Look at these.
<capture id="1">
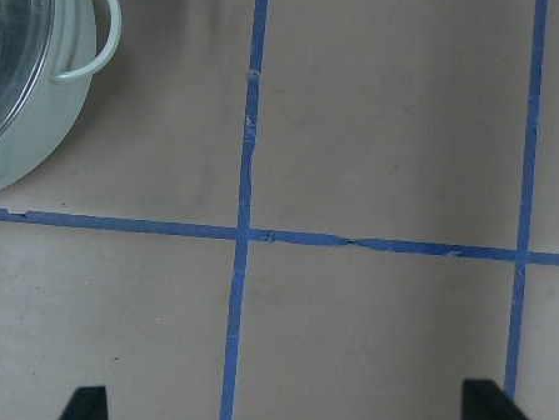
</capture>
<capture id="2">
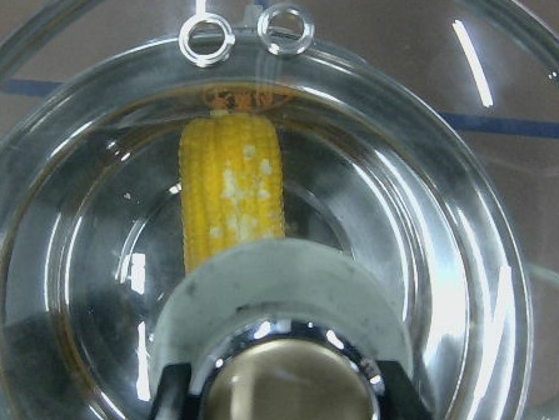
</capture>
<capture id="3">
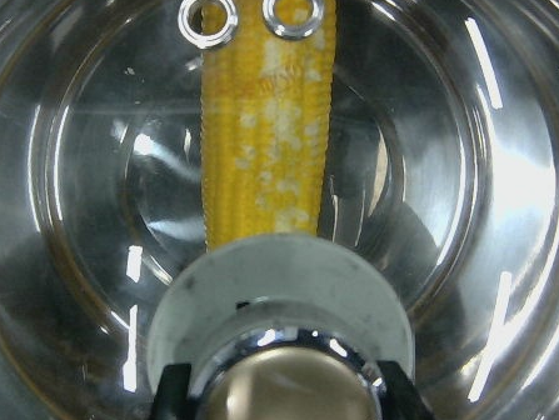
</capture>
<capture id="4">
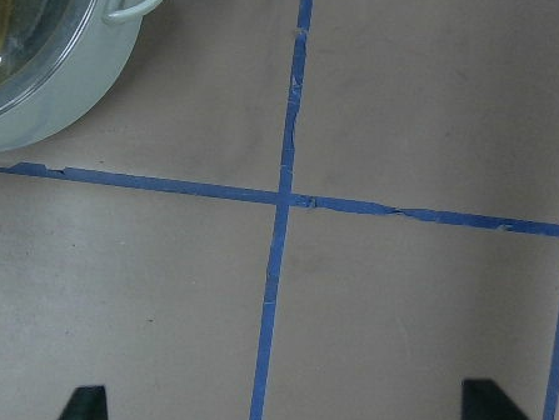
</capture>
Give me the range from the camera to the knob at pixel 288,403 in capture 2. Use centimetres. It's roughly 13.1 centimeters from the lens.
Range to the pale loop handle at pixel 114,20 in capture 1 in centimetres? Approximately 33.8 centimeters.
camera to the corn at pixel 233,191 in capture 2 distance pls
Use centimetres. Somewhere near 26.9 centimeters.
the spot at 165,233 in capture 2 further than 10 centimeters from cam yes
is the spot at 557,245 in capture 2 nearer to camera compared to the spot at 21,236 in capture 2 no
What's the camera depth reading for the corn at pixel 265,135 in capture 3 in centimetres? 21.6 centimeters from the camera.
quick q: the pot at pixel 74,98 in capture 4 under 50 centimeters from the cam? yes
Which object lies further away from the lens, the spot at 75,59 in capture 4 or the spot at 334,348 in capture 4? I think the spot at 334,348 in capture 4.
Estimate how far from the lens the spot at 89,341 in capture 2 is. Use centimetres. Around 26.8 centimeters.
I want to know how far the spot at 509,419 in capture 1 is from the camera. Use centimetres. I'd estimate 12.9 centimeters.
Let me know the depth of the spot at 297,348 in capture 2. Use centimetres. About 13.1 centimeters from the camera.
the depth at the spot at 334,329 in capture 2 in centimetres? Roughly 13.7 centimeters.
